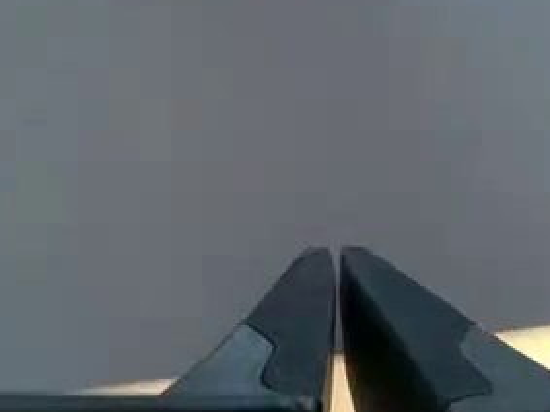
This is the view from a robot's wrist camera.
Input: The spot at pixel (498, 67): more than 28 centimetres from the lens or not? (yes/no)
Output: no
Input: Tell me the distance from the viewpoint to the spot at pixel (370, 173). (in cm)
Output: 13 centimetres
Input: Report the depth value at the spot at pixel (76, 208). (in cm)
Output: 13 centimetres
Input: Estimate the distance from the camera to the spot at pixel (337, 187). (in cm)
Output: 13 centimetres
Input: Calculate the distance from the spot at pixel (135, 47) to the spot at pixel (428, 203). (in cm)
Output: 7 centimetres
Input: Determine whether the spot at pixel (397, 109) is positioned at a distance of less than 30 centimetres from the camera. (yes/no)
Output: yes
